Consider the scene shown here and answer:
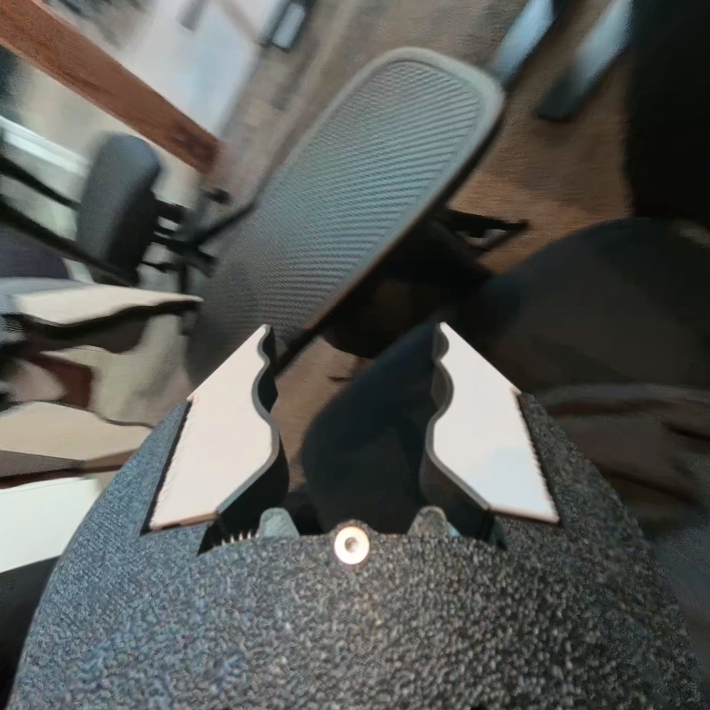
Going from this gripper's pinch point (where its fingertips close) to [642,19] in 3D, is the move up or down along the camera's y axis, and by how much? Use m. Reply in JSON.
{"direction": "up", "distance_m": 0.128}

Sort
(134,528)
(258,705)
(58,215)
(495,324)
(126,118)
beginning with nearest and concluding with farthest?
(258,705), (134,528), (495,324), (126,118), (58,215)

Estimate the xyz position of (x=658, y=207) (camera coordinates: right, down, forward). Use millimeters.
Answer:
(223, -108, 219)

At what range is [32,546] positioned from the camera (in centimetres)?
138.7

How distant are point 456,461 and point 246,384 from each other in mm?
65

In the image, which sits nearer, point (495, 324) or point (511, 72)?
point (495, 324)

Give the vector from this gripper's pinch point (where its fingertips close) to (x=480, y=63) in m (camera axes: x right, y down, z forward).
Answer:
(0.339, -0.768, 0.647)

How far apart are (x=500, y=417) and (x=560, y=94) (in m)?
0.928

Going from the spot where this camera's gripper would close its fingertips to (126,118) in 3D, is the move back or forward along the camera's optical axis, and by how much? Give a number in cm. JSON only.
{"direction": "forward", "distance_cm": 106.4}

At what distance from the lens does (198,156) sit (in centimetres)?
143.3

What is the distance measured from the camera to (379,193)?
0.469ft

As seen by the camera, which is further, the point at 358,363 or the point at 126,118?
the point at 126,118

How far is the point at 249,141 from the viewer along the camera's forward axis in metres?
1.347

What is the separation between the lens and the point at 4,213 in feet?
2.064

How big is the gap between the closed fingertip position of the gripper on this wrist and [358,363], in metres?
0.731

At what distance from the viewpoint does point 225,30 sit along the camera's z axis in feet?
5.283

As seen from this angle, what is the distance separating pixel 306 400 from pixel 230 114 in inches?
58.86

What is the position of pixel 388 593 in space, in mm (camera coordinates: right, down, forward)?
(5, 37, 46)

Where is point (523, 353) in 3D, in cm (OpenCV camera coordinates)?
(14.3, -0.1, 25.4)

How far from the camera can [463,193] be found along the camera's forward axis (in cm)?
78.2

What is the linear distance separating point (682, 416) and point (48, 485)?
244.8 centimetres

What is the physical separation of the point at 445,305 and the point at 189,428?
0.870 ft

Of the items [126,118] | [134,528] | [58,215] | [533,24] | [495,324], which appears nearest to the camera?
[134,528]

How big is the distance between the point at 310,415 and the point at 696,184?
0.900m

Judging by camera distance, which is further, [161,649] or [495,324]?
[495,324]

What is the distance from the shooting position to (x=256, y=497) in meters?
0.067

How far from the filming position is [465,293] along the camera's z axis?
289mm
